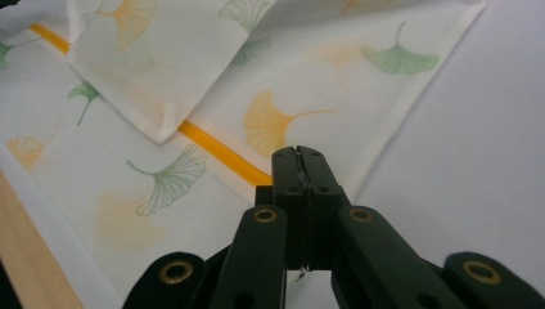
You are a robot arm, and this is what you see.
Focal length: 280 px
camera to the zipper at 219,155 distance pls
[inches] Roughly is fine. 7 in
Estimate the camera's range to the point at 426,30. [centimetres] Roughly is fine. 23 cm
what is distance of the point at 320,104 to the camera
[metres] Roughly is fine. 0.20 m
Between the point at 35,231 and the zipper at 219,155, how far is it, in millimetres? 144 mm
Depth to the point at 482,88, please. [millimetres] 188 mm
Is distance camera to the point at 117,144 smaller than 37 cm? Yes
